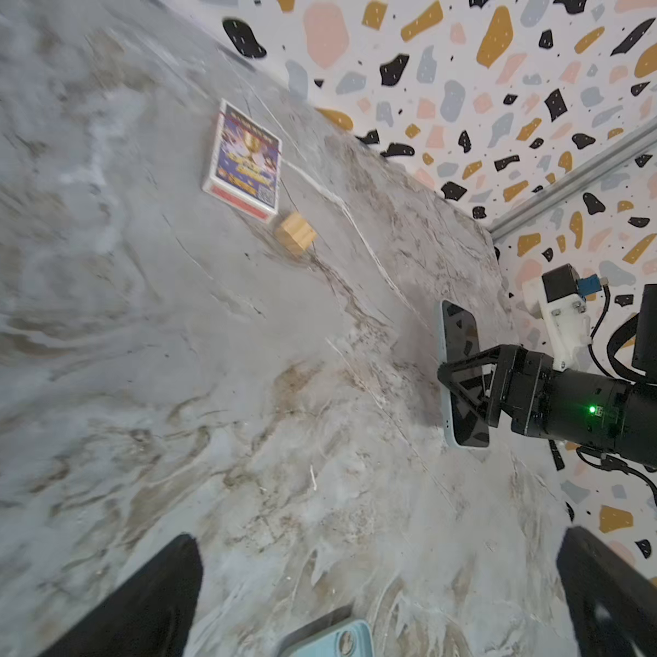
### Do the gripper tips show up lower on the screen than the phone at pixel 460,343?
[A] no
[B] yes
B

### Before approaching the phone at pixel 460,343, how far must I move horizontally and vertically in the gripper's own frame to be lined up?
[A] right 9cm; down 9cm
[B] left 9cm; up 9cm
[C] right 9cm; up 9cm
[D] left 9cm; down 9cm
A

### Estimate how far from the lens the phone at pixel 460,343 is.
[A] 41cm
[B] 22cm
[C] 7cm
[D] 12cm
A

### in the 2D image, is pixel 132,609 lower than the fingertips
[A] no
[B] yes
B

